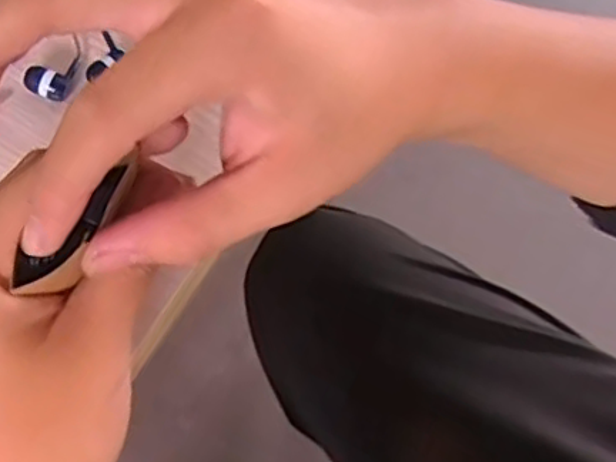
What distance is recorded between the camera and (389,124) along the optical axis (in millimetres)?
247

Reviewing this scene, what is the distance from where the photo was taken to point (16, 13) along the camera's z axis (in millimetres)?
189

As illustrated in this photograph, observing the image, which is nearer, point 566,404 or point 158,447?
point 566,404

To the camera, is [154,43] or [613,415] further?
[613,415]

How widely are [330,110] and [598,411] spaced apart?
0.33 metres

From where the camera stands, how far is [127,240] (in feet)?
0.70

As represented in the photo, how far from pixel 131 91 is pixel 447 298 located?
36.8cm

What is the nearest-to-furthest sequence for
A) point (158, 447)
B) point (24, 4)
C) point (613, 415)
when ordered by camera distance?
point (24, 4) → point (613, 415) → point (158, 447)

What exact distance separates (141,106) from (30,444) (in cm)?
9.5

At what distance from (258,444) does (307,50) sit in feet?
2.70

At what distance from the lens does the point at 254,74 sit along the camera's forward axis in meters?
0.20

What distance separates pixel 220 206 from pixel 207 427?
80.4cm

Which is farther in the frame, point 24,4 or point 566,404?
point 566,404

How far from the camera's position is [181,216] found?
214 millimetres

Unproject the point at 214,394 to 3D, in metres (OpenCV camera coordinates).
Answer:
(-0.115, 0.199, 0.976)

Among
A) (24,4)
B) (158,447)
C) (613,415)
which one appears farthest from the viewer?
(158,447)

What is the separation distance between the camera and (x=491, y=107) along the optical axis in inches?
10.64

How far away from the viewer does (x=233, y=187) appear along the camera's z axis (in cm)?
21.8

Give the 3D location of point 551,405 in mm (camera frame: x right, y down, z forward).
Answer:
(137, 99, 483)

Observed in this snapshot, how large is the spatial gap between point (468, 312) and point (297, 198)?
314mm

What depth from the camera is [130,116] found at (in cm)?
19.2

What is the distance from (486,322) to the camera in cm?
51.5

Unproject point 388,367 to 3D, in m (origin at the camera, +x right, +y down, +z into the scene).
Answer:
(0.047, 0.082, 0.497)
